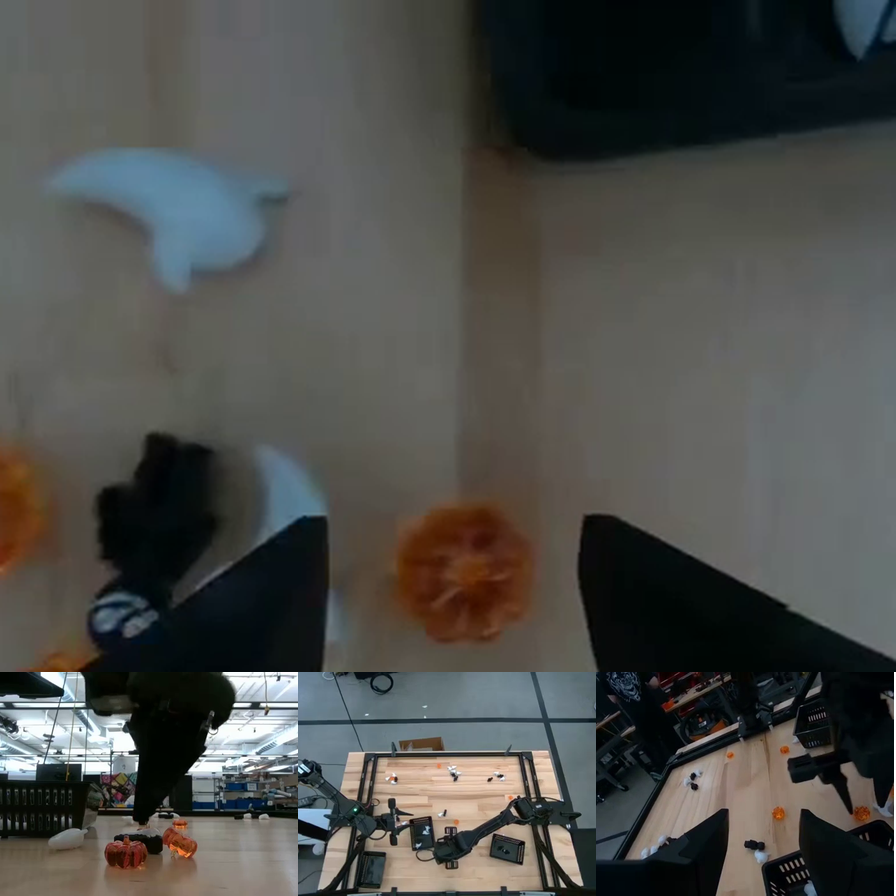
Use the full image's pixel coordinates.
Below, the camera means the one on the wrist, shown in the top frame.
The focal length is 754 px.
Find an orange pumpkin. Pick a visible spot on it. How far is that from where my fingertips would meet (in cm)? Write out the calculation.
Where the fingertips would meet: pixel (453, 545), depth ≈ 10.9 cm
Orange pumpkin: pixel (463, 571), depth ≈ 12.4 cm
Forward = object depth - fingertip depth = 12.4 - 10.9 = 1.5 cm
Right of the fingertips ≈ 0.3 cm
Down from the fingertips ≈ 0.7 cm
Total distance = √(forward² + right² + down²) = √(1.5² + 0.3² + 0.7²) = 1.7 cm
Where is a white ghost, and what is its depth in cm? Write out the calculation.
Pixel: (173, 207)
Opposite edges: (48, 183), (263, 247)
Apparent span = √((263 - 48)² + (247 - 183)²) = 224 px
Physical span ≈ 3.7 cm
Distance = focal length × physical span / apparent span = 754 × 3.7 / 224 = 12.5 cm
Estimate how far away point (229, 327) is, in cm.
12.8
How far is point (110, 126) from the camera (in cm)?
12.5
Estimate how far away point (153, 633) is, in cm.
7.0
